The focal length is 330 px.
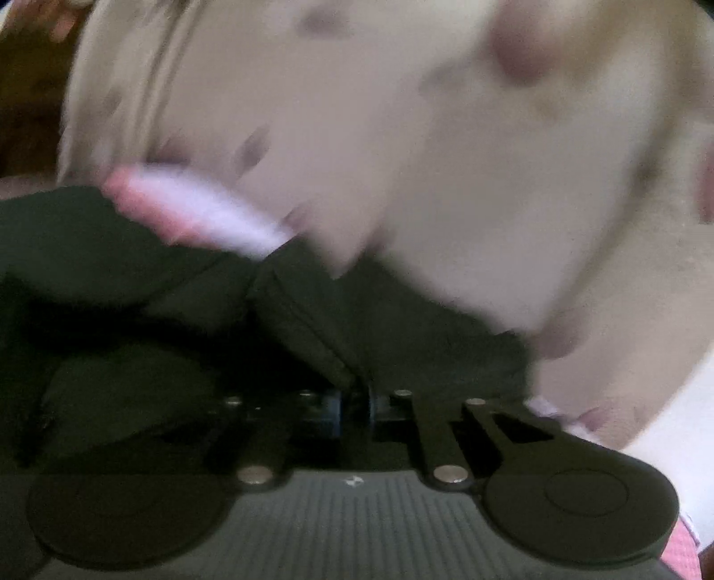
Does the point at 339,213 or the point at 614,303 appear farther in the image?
the point at 339,213

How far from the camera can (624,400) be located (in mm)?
350

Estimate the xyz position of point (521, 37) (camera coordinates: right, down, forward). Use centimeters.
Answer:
(17.5, -27.3, 24.1)

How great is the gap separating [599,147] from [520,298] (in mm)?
216

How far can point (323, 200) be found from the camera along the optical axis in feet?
1.548

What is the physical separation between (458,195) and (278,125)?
296 mm

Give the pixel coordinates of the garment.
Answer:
(401, 330)

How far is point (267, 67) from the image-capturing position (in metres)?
0.426

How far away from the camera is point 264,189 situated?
510 mm

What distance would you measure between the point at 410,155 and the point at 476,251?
142 millimetres

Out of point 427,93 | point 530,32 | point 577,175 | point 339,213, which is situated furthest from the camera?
point 339,213

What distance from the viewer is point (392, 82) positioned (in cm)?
37.7

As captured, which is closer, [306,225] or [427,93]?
[427,93]

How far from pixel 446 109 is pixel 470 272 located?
0.198 m

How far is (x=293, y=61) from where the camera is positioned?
41.3 centimetres

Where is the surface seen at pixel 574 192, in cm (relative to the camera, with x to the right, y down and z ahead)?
(25.4, -12.1, 31.7)

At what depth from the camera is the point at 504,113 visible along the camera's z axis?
301mm

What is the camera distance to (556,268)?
13.92 inches
